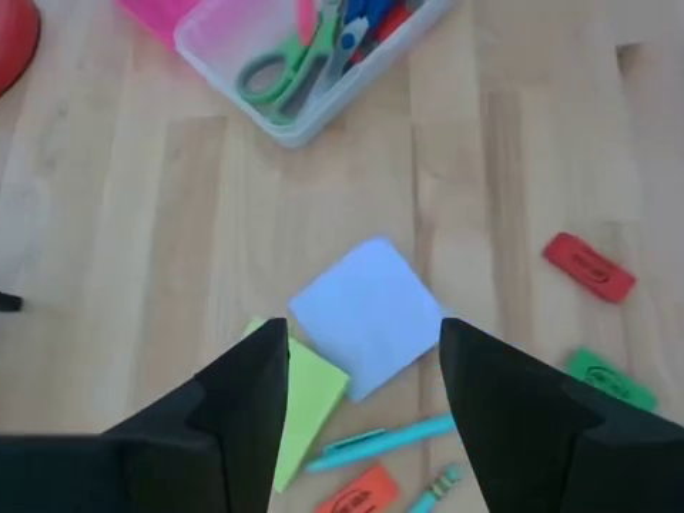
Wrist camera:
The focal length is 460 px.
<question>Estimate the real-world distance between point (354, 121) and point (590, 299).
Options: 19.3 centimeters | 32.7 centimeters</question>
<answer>19.3 centimeters</answer>
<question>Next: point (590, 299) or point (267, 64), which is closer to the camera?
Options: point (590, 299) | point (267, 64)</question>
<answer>point (590, 299)</answer>
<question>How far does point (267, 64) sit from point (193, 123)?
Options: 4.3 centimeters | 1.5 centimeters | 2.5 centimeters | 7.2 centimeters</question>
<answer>7.2 centimeters</answer>
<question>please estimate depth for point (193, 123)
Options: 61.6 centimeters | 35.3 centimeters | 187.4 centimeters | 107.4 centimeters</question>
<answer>35.3 centimeters</answer>
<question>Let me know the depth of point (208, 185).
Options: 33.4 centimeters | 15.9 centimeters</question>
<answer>33.4 centimeters</answer>
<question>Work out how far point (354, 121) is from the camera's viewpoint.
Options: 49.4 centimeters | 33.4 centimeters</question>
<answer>33.4 centimeters</answer>
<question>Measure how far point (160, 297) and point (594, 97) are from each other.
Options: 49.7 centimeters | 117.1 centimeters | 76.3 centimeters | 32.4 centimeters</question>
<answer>32.4 centimeters</answer>
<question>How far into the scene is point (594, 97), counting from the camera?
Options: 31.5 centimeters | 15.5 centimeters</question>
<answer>31.5 centimeters</answer>
